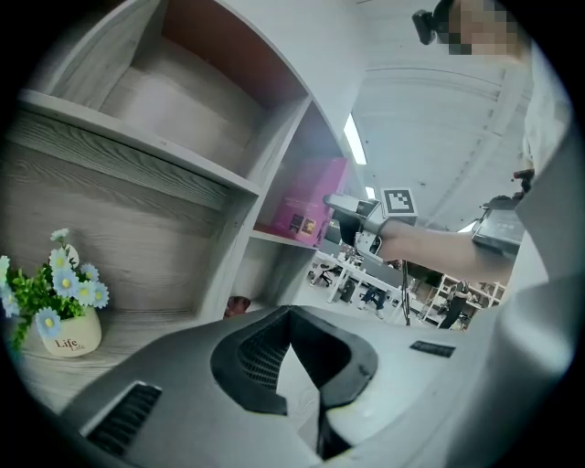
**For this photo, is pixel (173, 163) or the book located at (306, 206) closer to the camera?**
Pixel (173, 163).

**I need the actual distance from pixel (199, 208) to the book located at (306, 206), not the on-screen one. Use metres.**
0.257 meters.

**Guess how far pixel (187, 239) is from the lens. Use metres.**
0.250 meters.

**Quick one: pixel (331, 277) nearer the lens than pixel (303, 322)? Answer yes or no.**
No.

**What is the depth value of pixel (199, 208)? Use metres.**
0.250 meters.

